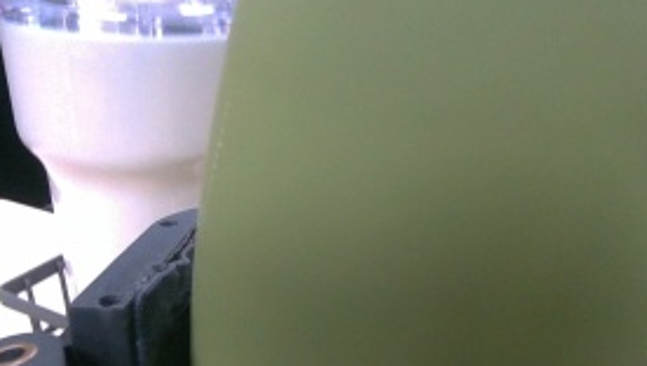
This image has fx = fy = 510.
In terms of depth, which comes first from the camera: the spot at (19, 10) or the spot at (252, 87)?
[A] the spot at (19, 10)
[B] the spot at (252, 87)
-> [B] the spot at (252, 87)
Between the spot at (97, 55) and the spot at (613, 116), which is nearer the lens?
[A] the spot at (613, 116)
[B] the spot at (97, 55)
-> [A] the spot at (613, 116)
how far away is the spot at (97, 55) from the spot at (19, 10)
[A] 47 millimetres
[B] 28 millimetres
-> [B] 28 millimetres
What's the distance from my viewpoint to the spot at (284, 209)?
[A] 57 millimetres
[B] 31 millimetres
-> [A] 57 millimetres
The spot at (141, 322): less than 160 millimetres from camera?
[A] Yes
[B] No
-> [A] Yes
